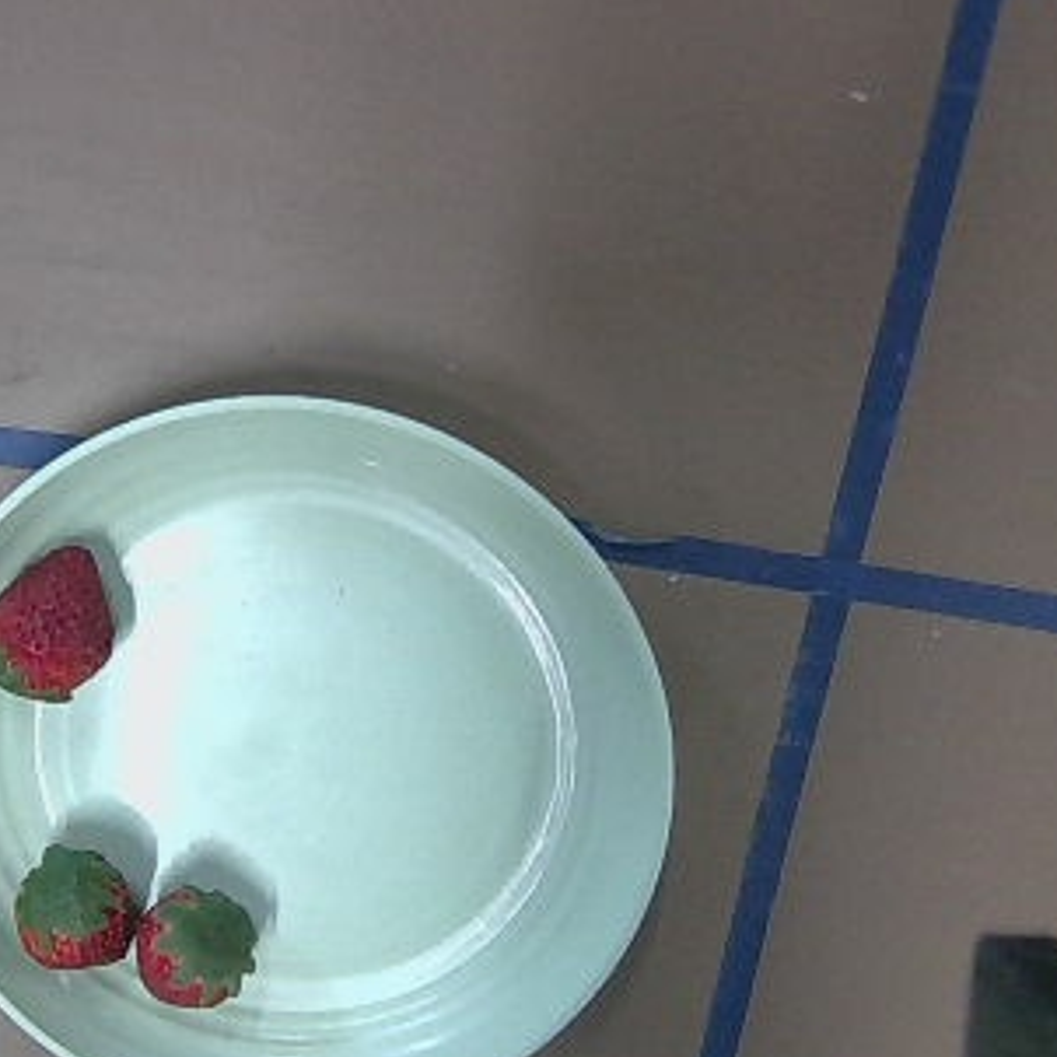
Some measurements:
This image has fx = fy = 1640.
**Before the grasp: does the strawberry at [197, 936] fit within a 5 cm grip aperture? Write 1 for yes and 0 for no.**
1

